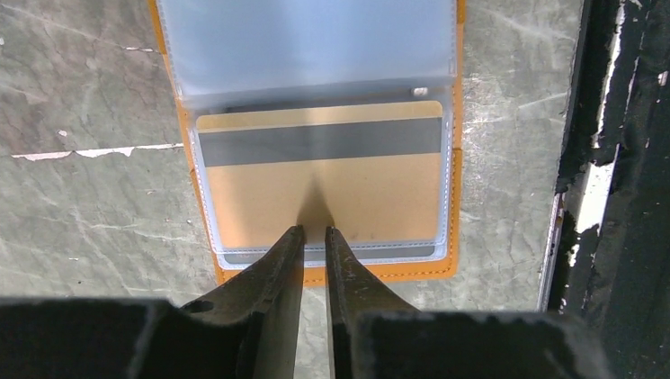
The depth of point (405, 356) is 3.1 cm.
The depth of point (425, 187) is 14.4 cm.
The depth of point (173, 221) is 16.4 cm.
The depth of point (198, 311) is 6.9 cm.
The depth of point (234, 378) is 5.6 cm.
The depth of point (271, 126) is 13.7 cm.
